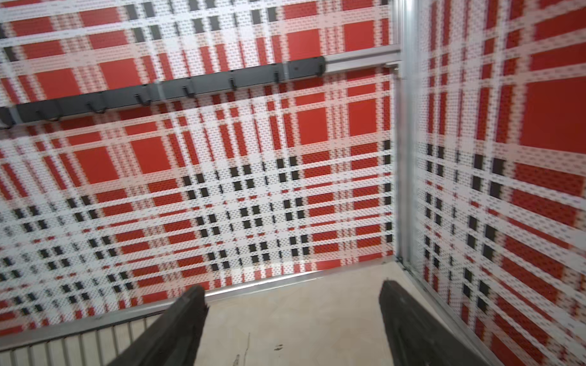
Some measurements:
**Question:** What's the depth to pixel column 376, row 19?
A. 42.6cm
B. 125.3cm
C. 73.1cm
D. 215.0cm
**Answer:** A. 42.6cm

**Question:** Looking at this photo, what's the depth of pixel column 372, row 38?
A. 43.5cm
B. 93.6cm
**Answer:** A. 43.5cm

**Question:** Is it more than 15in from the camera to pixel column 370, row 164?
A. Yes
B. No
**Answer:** A. Yes

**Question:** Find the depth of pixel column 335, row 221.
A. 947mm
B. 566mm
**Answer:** B. 566mm

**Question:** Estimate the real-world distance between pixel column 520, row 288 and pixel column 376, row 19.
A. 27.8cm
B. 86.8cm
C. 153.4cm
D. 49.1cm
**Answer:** D. 49.1cm

